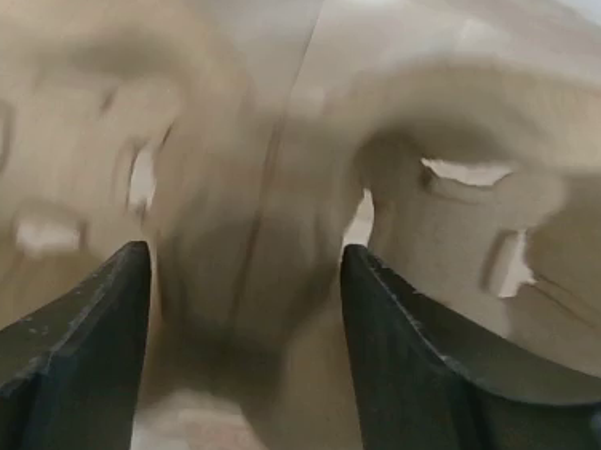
1. If you measured straight from the spot at (553,342) to the spot at (135,303) with a ruler, what would you get? I need it in millimeters. Just the number.
98
2. If you measured straight from the spot at (315,235) to the spot at (32,339) with a ruler, what would you get? I need it in millimeters. Just the number.
69
3. If you measured straight from the spot at (77,248) to the spot at (290,388) with a ruler, what would you get? I need it in millimeters. Just the number.
65
4. The spot at (290,388) or the spot at (32,339), which one's closer?
spot at (32,339)
5. Could you estimate how far the spot at (135,303) is from the camera? I need it in millimeters. Just the number.
121
6. How far does the spot at (553,342) lie from the point of view of this shot? I need it in millimeters. Just the number.
154
7. For this image, determine the depth of the spot at (315,235). I need it in millimeters. Just the number.
141
